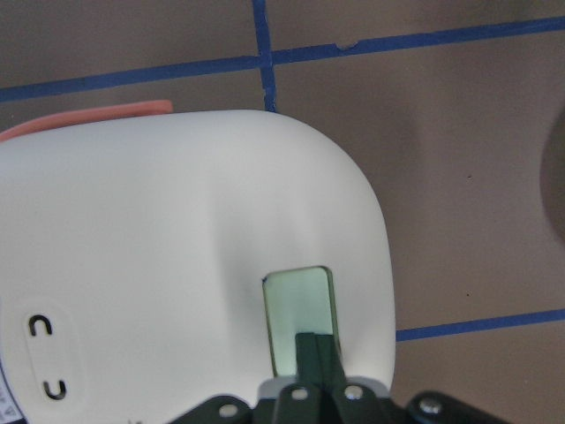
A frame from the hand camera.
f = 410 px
If I'm the end effector, what's the offset to the button from my fingertips? In centimeters, please.
=> Looks like 0.7 cm to the left, 2.6 cm up and 0.8 cm back.
